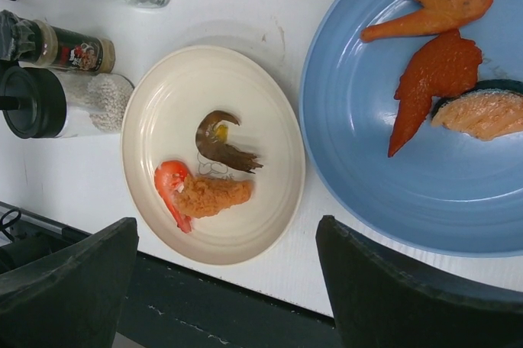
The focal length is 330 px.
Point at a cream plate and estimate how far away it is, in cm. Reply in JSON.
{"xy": [158, 81], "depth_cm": 31.3}
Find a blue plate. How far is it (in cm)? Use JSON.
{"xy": [341, 188], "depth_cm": 24.2}
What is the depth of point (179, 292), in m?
0.38
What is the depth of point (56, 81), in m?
0.28
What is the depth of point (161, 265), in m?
0.39
